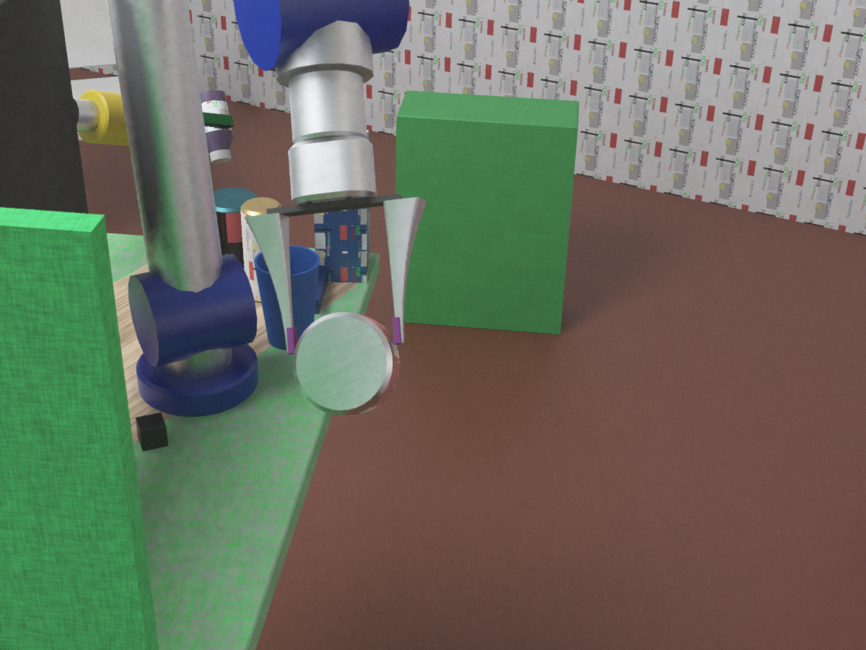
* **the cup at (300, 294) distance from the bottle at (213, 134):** 0.4 m
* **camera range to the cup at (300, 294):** 1.5 m
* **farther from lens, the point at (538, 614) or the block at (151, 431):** the point at (538, 614)
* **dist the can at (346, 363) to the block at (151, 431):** 0.4 m
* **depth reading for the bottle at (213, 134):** 1.8 m
